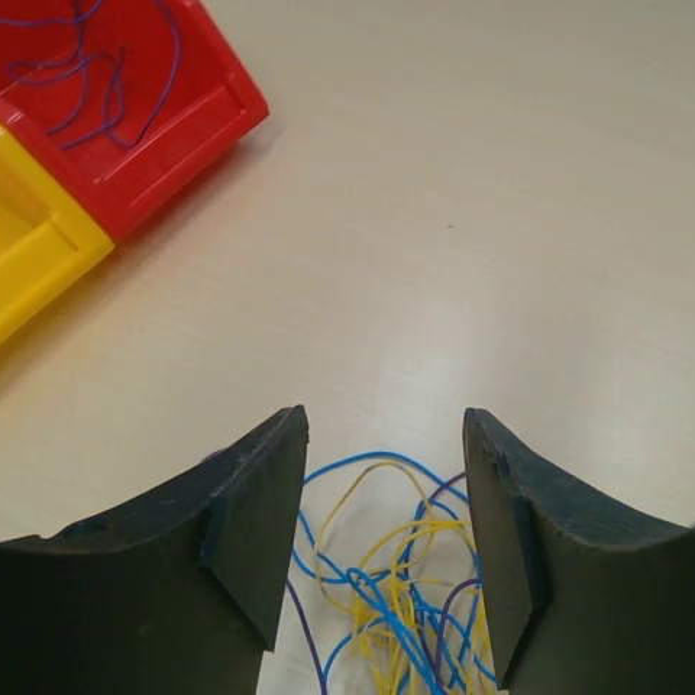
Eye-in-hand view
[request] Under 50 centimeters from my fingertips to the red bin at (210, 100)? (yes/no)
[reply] yes
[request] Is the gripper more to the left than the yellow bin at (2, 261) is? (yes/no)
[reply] no
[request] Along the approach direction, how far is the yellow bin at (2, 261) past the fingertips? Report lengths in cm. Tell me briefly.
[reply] That'd be 11.2 centimeters.
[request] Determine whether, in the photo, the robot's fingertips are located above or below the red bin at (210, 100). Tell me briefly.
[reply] The robot's fingertips appear below the red bin at (210, 100) in the photo.
